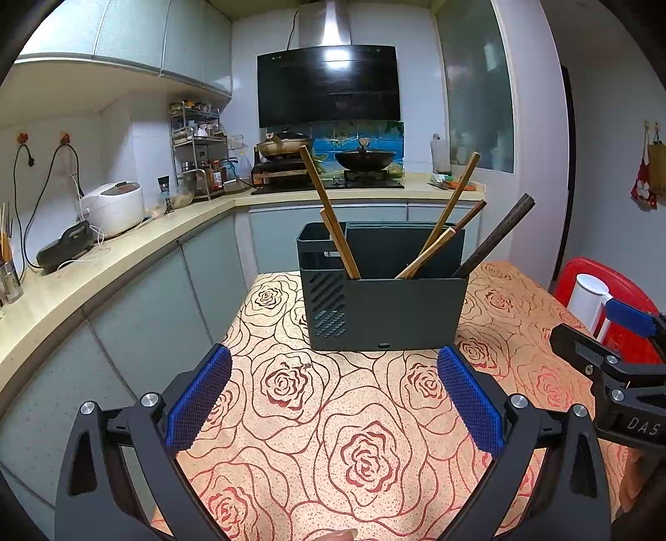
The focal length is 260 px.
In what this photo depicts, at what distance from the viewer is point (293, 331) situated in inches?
15.63

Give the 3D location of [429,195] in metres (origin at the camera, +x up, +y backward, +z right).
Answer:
(0.360, -1.052, 0.436)

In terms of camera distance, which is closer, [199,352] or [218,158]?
[199,352]

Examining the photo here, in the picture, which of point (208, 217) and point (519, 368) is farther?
point (208, 217)

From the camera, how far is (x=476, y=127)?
985mm

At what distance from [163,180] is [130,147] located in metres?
0.250

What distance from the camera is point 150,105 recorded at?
2.656ft

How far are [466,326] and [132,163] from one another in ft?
4.447

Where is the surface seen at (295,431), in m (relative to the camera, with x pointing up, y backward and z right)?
(-0.165, -0.236, -0.039)

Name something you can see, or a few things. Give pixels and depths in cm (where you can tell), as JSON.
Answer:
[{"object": "white kettle", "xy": [588, 299]}, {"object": "dark utensil holder", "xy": [387, 312], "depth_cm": 31.3}, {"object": "rose-patterned counter", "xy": [291, 416], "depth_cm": 25.4}]

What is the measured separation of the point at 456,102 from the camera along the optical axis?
3.728 ft

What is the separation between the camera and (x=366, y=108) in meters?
1.259

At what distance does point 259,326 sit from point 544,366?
460 millimetres

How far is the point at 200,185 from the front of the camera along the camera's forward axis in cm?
117.4

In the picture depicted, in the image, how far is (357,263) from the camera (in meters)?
0.333

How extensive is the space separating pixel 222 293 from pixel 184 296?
28.0 cm

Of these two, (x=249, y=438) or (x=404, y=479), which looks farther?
(x=249, y=438)

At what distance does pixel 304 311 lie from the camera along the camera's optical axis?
447mm
